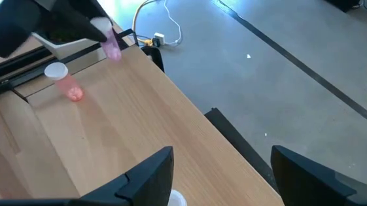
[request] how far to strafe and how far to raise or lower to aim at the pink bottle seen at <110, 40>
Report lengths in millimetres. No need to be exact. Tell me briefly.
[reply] 157 mm left and 52 mm up.
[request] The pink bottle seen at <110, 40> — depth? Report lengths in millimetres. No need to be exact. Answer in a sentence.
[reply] Its depth is about 324 mm.
